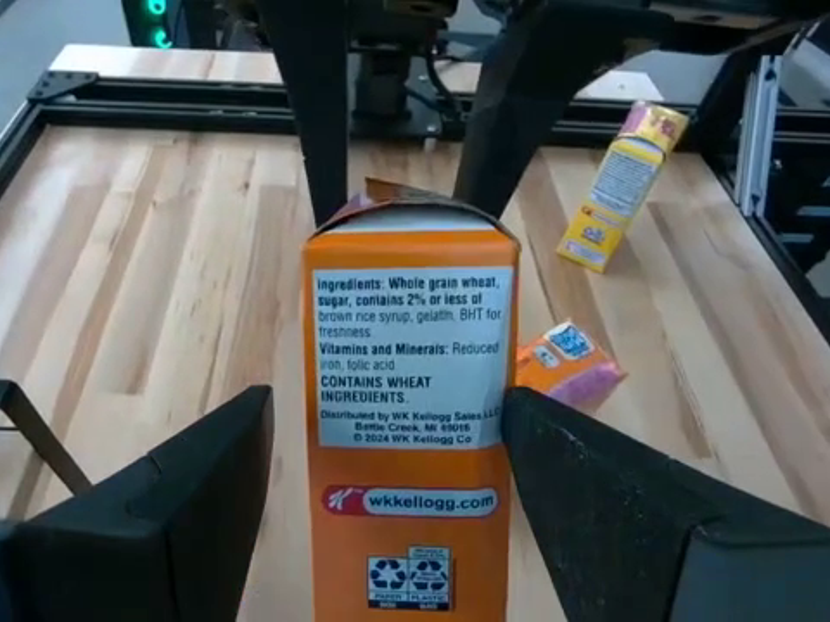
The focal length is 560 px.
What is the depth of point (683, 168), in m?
0.610
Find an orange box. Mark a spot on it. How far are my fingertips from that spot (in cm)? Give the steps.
Where the fingertips would meet: at (397, 413), depth ≈ 11.0 cm
Orange box: at (408, 258), depth ≈ 10.2 cm
Ahead = object depth - fingertip depth = 10.2 - 11.0 = -0.8 cm
Right of the fingertips ≈ 0.1 cm
Down from the fingertips ≈ -3.0 cm
Distance = √(ahead² + right² + down²) = √((-0.8)² + 0.1² + (-3.0)²) = 3.1 cm
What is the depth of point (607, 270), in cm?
50.1
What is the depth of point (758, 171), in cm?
56.1
